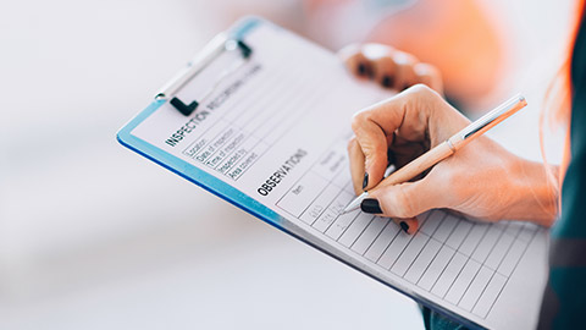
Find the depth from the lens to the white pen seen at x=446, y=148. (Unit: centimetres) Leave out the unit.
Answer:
49.2
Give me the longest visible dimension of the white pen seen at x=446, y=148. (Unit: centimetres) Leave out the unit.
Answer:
13.8
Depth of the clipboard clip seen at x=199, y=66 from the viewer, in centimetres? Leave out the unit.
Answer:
58.3
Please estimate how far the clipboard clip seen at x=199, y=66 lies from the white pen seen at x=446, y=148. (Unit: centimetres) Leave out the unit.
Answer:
20.6
